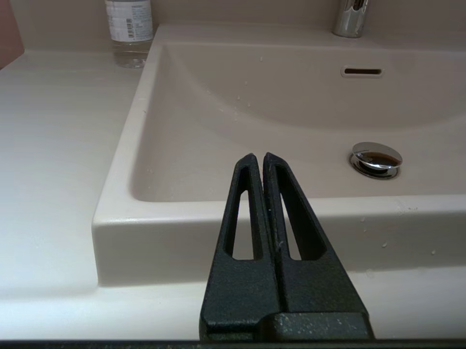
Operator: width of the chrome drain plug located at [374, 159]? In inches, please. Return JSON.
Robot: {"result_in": 2.6}
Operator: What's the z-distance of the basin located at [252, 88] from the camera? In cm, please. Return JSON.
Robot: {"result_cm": 48.1}
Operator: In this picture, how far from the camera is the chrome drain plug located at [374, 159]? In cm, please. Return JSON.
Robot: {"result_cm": 44.3}
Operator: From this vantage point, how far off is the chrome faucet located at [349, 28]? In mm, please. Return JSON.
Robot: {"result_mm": 514}
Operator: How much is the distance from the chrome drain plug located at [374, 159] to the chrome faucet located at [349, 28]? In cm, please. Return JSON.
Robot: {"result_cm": 23.1}
